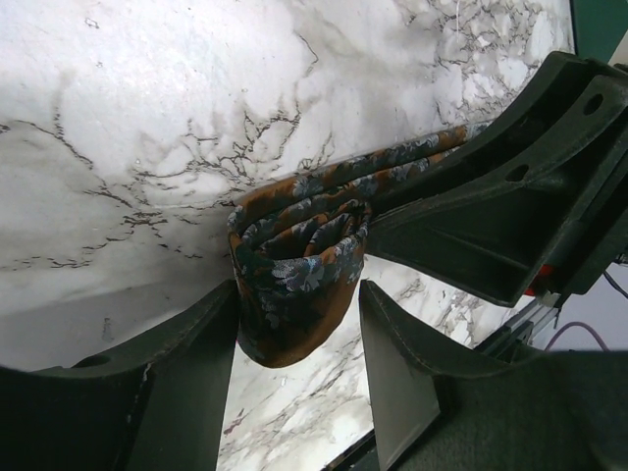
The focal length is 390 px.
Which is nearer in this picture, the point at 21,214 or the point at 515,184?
the point at 21,214

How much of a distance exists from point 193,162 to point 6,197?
5.7 cm

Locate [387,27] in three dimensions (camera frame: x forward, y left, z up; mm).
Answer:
(204, -37, 114)

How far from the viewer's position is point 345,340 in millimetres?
244

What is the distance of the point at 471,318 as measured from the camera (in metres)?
0.413

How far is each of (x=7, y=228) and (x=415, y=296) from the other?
25.9 cm

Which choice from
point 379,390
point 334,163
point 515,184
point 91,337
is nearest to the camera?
point 379,390

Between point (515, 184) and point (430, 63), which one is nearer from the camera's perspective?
point (515, 184)

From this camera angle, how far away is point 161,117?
13.0 centimetres

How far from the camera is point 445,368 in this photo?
67 mm

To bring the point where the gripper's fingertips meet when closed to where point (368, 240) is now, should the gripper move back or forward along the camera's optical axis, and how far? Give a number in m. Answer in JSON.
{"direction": "forward", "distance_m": 0.039}

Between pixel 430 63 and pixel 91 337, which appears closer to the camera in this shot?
pixel 91 337

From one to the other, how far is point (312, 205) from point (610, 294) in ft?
2.517

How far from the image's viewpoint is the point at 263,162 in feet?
0.544

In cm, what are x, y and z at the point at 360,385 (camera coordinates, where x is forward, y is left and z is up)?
(27.0, -3.1, -10.2)

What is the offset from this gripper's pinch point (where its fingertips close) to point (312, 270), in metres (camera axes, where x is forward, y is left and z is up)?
(-0.019, -0.005, 0.009)

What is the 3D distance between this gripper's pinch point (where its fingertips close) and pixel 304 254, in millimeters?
23

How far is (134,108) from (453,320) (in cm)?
34.0

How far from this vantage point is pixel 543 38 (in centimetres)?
38.1

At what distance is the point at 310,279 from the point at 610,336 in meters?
0.824

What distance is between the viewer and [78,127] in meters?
0.113

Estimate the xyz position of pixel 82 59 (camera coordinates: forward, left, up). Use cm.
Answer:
(11.0, 6.8, 5.2)

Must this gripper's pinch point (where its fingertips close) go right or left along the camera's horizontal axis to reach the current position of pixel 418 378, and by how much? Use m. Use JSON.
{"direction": "right", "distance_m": 0.024}

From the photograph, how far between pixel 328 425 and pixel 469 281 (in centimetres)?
13.8

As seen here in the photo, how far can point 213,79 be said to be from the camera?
14.0 centimetres

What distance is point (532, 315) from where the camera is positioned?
24.03 inches

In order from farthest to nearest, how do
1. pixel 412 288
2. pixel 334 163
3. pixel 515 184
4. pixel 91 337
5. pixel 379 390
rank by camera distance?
pixel 412 288
pixel 334 163
pixel 515 184
pixel 91 337
pixel 379 390
